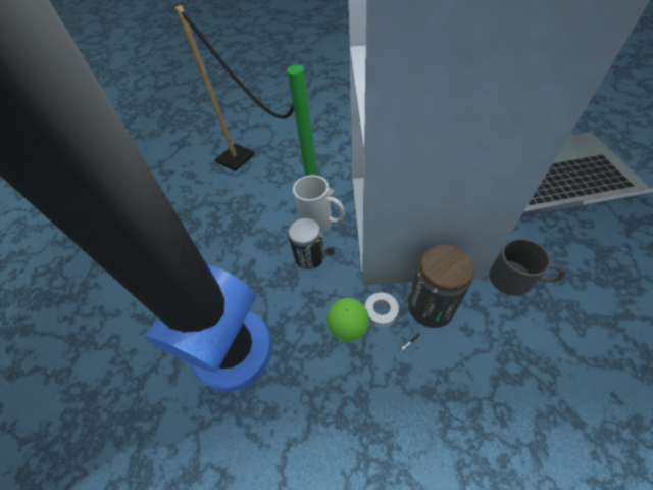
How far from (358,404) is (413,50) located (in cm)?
50.3

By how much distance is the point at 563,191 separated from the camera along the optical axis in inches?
30.08

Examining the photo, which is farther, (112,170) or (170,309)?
(170,309)

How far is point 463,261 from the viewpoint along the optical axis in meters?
0.519

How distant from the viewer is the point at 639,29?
46.52 inches

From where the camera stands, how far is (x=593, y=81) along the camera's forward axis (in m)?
0.344

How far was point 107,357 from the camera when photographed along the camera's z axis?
632 mm

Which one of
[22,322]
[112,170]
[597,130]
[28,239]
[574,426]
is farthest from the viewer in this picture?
[597,130]

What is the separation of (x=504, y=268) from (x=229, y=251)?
1.831 ft

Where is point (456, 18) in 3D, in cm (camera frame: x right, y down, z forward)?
(11.4, -19.7, 29.5)

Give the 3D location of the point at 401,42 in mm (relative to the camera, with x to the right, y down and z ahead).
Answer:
(69, -186, 310)

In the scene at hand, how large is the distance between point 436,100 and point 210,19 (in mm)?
1581

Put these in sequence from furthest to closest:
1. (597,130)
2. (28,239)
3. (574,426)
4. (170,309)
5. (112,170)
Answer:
(597,130), (28,239), (574,426), (170,309), (112,170)

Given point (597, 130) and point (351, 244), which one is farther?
point (597, 130)

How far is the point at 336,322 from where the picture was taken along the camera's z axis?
57.2cm

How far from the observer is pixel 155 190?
0.933 ft

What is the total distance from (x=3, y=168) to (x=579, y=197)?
0.936 m

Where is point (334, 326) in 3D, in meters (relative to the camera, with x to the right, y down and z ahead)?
(0.013, 0.138, 0.574)

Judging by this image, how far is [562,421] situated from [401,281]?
0.328 metres

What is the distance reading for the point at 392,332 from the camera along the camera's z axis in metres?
0.618

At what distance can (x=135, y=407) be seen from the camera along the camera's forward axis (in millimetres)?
576

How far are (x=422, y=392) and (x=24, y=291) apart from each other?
2.773 ft

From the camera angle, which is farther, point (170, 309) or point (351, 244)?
point (351, 244)
